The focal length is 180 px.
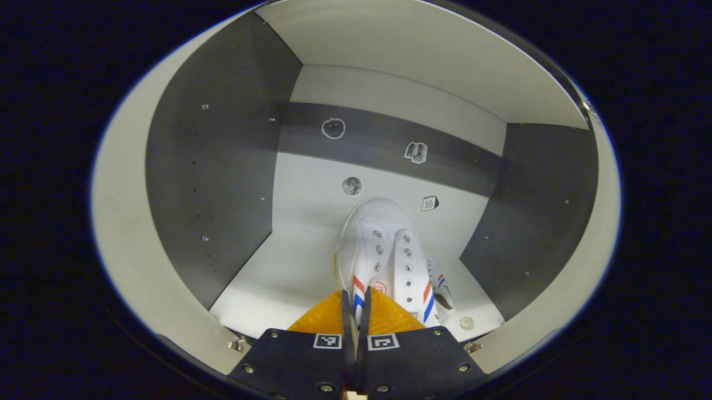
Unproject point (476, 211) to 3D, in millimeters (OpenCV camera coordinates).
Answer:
(298, 33, 362)

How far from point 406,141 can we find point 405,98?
0.340ft

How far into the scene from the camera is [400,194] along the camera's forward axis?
344mm

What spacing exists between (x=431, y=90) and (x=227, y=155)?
0.377 metres

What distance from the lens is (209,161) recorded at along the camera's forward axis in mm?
125

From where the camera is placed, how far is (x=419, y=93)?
10.90 inches

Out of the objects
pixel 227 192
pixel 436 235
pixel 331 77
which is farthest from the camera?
pixel 436 235

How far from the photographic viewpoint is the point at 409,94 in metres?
0.278

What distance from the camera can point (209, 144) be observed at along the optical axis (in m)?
0.117

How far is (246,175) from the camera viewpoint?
20.8cm

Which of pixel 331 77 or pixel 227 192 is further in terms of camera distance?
pixel 331 77

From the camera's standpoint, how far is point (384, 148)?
12.31 inches

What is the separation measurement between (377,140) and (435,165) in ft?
0.425

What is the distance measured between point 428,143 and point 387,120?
94 mm

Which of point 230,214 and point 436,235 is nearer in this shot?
point 230,214

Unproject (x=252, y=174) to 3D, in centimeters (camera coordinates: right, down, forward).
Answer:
(-15.0, -4.2, 22.7)

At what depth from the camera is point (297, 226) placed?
35.6 centimetres

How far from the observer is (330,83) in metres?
0.261

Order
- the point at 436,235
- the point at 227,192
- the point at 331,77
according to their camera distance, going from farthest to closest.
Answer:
the point at 436,235 → the point at 331,77 → the point at 227,192

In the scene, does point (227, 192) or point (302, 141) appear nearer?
point (227, 192)

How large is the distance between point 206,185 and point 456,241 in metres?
0.494

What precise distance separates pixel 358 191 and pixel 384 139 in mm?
122

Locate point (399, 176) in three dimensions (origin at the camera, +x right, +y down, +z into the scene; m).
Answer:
(0.085, -0.051, 0.332)
